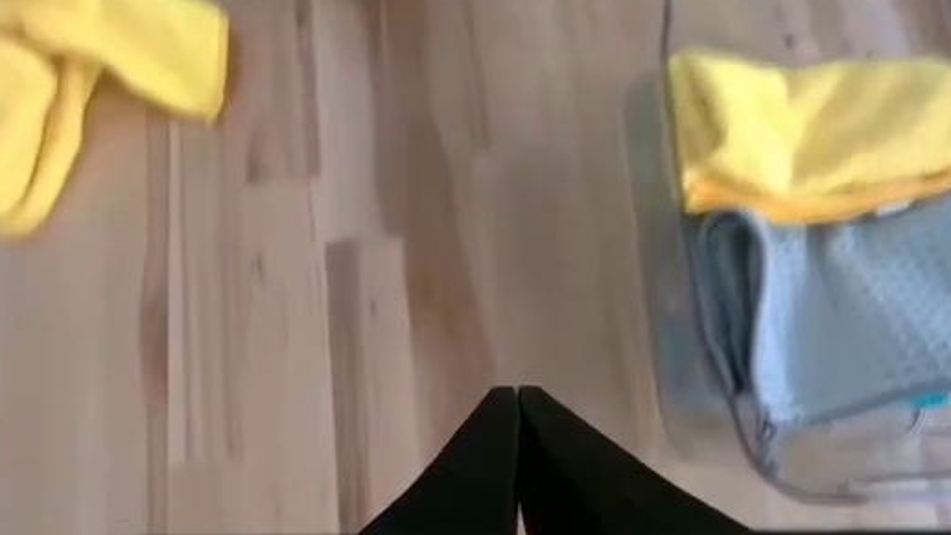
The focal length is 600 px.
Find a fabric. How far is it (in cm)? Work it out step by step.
Location: (868, 314)
Edges: (858, 221), (887, 403)
Span in pixels = sqrt((887 - 858)**2 + (403 - 221)**2) = 184 px
Actual span ~ 8.7 cm
Distance from the camera = focal length * actual span / span in pixels = 600 * 8.7 / 184 = 28.4 cm
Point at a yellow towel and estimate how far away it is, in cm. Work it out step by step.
Location: (824, 142)
Edges: (835, 220), (840, 63)
Span in pixels = sqrt((840 - 835)**2 + (220 - 63)**2) = 157 px
Actual span ~ 7.8 cm
Distance from the camera = focal length * actual span / span in pixels = 600 * 7.8 / 157 = 29.8 cm
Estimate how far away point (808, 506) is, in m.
0.306
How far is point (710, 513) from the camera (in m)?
0.063
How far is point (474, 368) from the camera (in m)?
0.321
